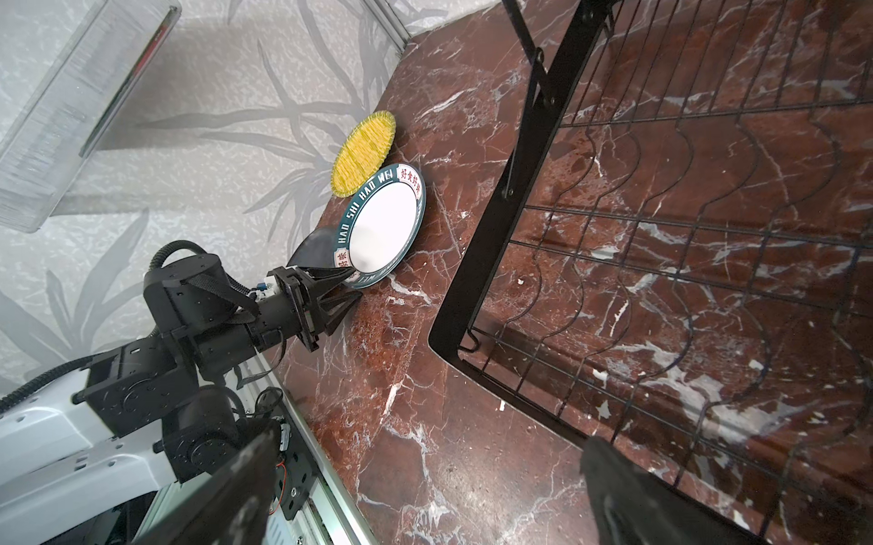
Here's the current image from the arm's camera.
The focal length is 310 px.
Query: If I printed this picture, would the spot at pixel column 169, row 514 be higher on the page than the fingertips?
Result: no
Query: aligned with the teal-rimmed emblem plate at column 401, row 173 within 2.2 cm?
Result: no
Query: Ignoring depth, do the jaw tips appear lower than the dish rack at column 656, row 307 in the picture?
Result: yes
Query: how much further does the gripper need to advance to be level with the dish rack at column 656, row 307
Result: 141 mm
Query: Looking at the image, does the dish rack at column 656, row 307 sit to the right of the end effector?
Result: yes
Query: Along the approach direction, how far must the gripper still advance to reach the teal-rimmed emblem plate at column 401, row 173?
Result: 445 mm
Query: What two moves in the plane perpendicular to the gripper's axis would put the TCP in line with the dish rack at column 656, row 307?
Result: 177 mm right, 40 mm down
